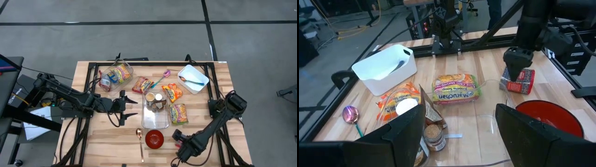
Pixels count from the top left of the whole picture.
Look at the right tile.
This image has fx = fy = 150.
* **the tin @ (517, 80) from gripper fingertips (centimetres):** 35.0
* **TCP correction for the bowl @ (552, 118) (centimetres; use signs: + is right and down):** (20.1, 11.2)
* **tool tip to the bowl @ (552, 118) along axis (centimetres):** 16.7
